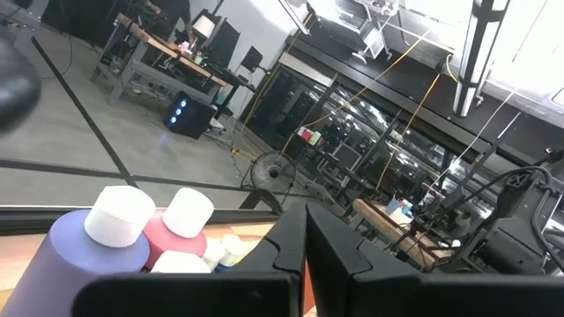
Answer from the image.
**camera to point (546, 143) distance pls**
approx. 3.53 meters

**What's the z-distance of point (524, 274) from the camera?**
approx. 0.33 meters

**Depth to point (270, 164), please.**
approx. 3.53 meters

